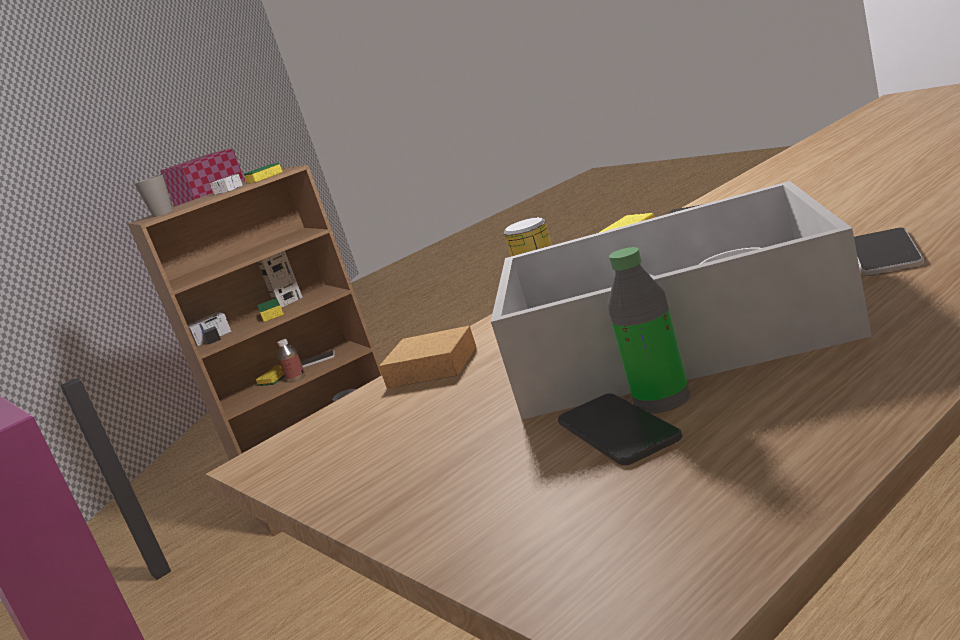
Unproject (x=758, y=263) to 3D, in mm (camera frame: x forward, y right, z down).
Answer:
(910, 286, -58)

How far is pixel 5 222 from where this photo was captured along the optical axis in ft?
11.156

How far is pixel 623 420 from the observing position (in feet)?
2.938

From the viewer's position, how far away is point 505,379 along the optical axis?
44.04 inches

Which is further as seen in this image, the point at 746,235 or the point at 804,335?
the point at 746,235

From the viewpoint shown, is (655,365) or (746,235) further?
(746,235)

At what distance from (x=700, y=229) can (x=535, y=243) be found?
10.73 inches

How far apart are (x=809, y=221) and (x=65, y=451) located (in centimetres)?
320.0

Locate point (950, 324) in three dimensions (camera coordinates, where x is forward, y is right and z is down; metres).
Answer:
(0.897, 0.476, 0.005)

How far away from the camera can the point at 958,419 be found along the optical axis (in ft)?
2.488

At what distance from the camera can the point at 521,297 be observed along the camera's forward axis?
3.855ft

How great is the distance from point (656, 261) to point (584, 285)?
100 millimetres

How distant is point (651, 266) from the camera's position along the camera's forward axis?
117.5cm

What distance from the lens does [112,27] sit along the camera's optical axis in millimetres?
4257

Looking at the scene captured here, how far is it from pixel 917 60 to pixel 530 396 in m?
1.543

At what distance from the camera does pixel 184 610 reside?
2.619m

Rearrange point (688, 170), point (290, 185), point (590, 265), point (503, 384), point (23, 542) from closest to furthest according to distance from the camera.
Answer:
point (503, 384), point (590, 265), point (23, 542), point (290, 185), point (688, 170)

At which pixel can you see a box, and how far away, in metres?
(428, 357), 1.183 metres
